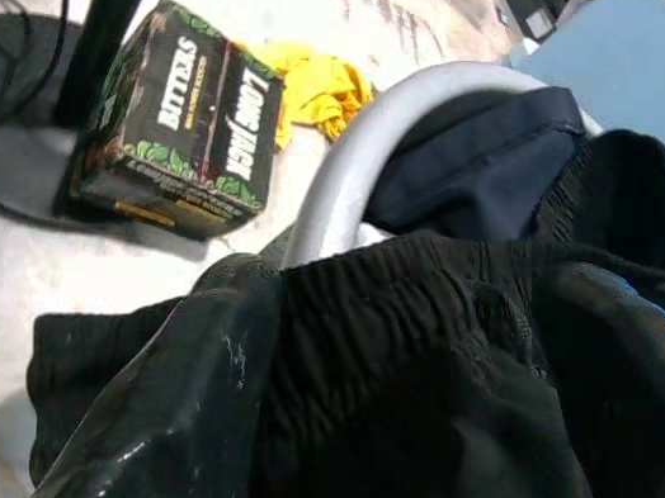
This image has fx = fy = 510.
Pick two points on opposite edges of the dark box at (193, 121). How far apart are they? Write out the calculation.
Physical span ≈ 27.4 cm
Opposite edges: (154, 222), (226, 39)
Span in pixels = √((226 - 154)² + (222 - 39)²) = 197 px
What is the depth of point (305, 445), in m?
0.096
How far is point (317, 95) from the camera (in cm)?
98.0
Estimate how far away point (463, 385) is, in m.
0.097
